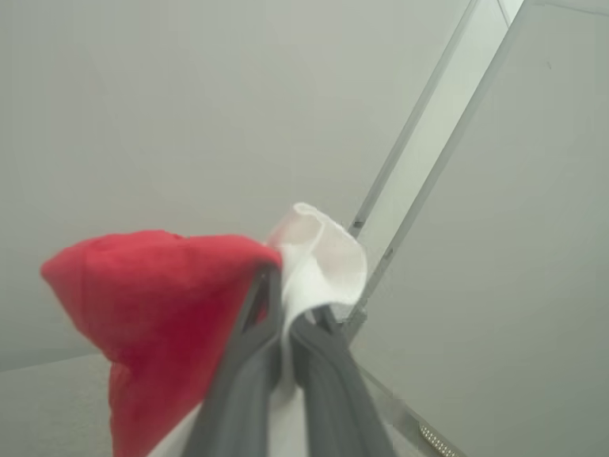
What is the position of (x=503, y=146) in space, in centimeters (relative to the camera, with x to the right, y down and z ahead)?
(39.5, -16.5, 78.7)

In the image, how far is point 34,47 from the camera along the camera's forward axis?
376 mm

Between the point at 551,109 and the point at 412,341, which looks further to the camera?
the point at 412,341

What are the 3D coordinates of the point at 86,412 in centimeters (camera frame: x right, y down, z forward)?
(-20.6, 17.4, 36.2)

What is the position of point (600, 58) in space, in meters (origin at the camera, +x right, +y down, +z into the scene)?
(0.538, -0.310, 0.703)

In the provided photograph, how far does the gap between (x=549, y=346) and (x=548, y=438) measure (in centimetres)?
18.3

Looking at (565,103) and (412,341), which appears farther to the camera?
(412,341)

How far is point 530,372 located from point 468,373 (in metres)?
0.12

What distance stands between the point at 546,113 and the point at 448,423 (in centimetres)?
67.2

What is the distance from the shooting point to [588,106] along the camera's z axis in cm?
71.3

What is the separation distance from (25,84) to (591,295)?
2.966 feet

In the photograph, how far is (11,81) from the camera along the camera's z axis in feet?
1.23

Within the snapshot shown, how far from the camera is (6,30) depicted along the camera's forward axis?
1.154ft

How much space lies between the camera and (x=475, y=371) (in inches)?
32.37

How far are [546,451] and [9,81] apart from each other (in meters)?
1.04

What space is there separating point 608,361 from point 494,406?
22.8 centimetres

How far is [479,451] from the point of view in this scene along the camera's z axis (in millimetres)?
835

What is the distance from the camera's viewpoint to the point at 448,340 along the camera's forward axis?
0.85m

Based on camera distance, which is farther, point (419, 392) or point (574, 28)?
point (419, 392)

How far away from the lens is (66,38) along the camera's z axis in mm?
393

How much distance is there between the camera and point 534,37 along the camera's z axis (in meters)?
0.76
